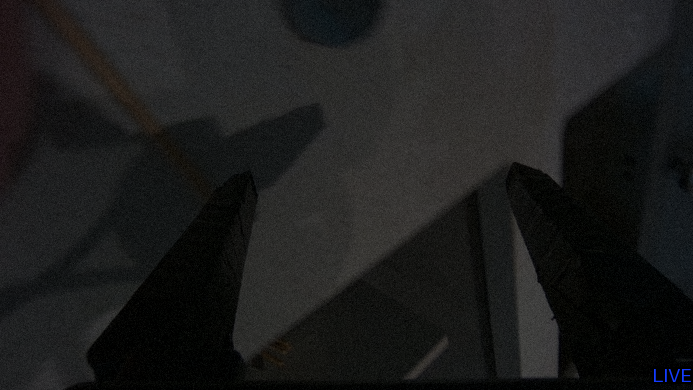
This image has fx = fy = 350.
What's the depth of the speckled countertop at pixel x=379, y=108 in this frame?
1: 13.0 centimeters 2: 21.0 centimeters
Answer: 2
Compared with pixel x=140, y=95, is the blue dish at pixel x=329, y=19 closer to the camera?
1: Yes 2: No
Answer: 2
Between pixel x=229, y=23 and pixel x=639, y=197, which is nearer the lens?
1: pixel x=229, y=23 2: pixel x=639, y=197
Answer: 1
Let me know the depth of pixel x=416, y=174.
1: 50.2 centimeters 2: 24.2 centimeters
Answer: 2
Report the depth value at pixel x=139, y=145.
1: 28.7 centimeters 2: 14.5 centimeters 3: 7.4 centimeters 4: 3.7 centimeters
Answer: 2
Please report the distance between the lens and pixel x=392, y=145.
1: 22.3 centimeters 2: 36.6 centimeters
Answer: 1
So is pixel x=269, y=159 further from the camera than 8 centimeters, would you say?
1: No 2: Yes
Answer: 2
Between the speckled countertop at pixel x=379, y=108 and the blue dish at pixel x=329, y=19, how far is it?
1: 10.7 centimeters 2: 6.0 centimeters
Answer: 2
